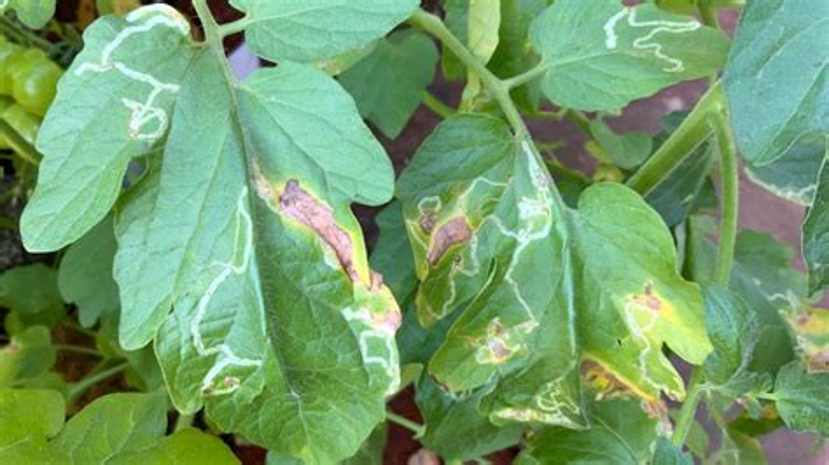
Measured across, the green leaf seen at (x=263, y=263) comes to 5.3 centimetres.
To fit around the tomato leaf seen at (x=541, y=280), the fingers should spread 6.2 centimetres.
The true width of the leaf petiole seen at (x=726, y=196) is 0.4 centimetres.
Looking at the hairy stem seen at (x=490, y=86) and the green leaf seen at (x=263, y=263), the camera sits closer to the green leaf.
